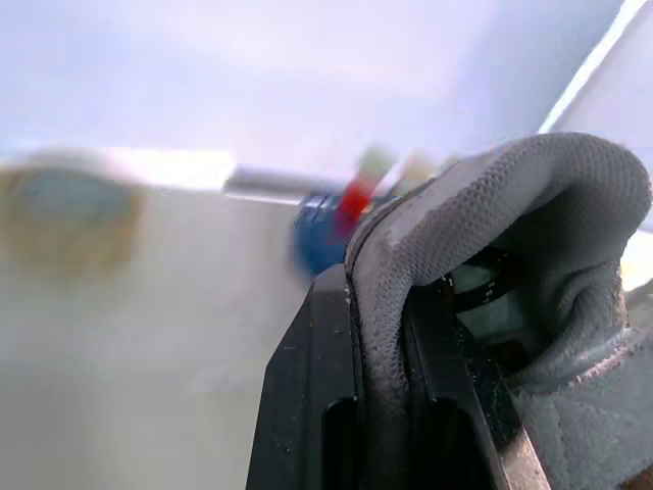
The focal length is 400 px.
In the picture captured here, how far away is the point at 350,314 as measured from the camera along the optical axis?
0.071 meters

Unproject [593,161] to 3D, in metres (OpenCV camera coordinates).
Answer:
(0.045, -0.015, 0.069)

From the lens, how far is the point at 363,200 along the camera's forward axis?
0.431 metres

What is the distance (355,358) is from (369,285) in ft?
0.045

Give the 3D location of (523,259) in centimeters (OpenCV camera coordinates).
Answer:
(4.4, 0.3, 9.1)

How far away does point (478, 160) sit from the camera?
7.1 centimetres

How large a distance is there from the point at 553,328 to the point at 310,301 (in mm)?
52

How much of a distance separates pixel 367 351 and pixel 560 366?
0.121 feet

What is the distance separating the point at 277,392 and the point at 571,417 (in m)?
0.052

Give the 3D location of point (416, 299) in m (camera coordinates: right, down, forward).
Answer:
(0.016, 0.009, 0.073)

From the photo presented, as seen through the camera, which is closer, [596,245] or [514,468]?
[514,468]

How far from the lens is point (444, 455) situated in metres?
0.061

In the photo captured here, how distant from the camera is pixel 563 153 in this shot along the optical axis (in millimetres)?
68

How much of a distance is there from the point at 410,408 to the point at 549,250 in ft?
0.149

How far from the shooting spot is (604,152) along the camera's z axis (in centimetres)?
6.9

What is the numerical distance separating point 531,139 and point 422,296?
3.3 cm

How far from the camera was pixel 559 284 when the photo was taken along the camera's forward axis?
8.4cm

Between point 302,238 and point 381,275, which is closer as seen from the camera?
point 381,275

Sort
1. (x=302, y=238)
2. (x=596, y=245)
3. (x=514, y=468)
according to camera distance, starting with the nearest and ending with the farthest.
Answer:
(x=514, y=468), (x=596, y=245), (x=302, y=238)

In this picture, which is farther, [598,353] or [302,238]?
[302,238]

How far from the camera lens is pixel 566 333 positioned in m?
0.078

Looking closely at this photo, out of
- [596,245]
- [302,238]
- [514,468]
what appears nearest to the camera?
[514,468]

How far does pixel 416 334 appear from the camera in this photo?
0.067 meters
